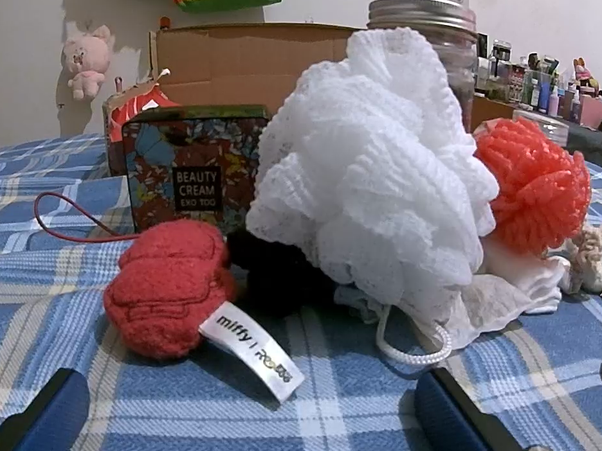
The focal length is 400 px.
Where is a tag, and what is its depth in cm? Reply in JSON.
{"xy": [230, 329], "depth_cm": 11.6}
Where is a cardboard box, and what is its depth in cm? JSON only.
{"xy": [219, 62], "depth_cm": 46.7}
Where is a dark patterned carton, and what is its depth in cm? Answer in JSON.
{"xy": [191, 161], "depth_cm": 17.4}
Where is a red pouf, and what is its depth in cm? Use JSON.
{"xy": [173, 277], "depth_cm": 12.2}
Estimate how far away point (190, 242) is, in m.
0.136
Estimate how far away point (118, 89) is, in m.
1.206
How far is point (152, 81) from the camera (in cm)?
42.9
